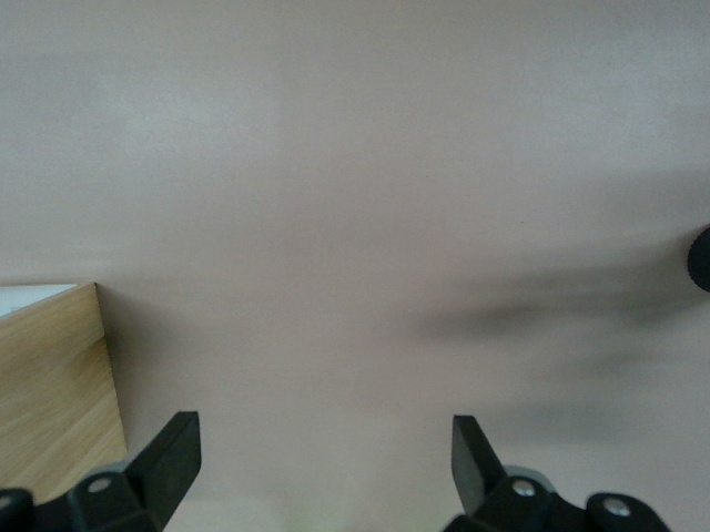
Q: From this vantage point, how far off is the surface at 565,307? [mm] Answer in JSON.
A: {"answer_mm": 549}
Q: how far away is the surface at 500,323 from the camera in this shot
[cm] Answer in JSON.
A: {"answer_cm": 55.6}
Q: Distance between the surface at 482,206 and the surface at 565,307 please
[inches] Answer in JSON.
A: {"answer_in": 6.8}
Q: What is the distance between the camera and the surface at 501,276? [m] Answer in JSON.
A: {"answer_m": 0.542}
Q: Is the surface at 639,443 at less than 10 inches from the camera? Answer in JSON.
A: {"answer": false}
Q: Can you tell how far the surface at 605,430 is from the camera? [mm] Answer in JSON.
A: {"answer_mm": 586}
